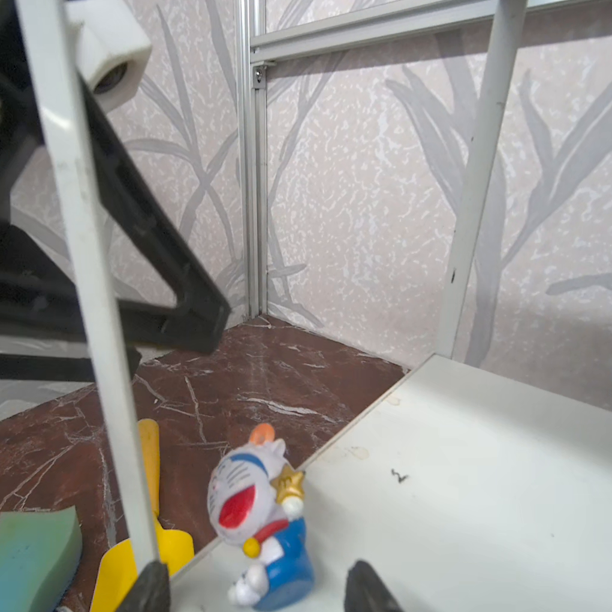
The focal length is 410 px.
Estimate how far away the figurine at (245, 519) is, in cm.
12.2
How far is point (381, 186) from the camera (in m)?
0.557
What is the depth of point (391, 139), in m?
0.528
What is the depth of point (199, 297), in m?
0.113
